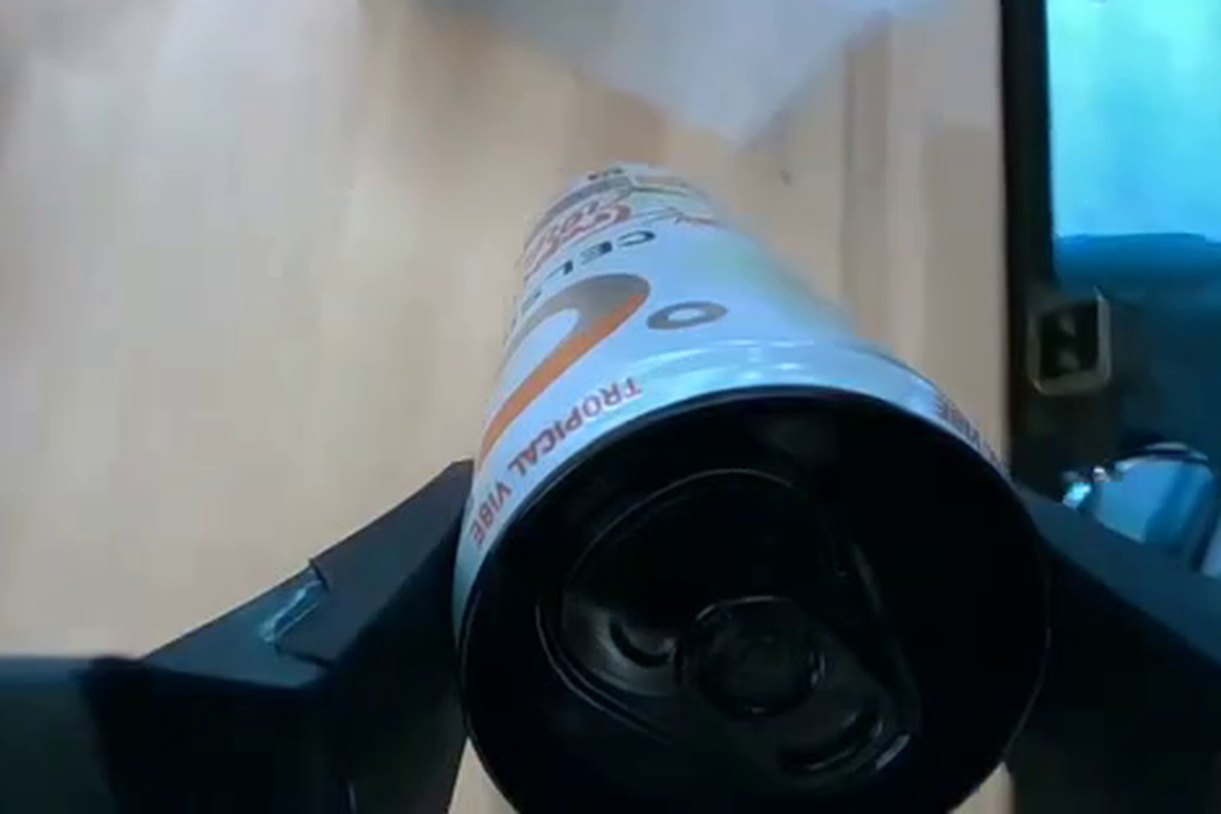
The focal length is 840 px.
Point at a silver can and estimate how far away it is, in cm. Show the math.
Pixel: (747, 594)
Opposite edges: (474, 490), (1008, 484)
Apparent size = sqrt((1008 - 474)^2 + (490 - 484)^2) = 534 px
Actual size ≈ 5.0 cm
Distance = focal length * actual size / apparent size = 840 * 5.0 / 534 = 7.9 cm
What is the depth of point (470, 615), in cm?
7.5
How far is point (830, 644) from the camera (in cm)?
7.9
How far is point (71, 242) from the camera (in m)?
0.341
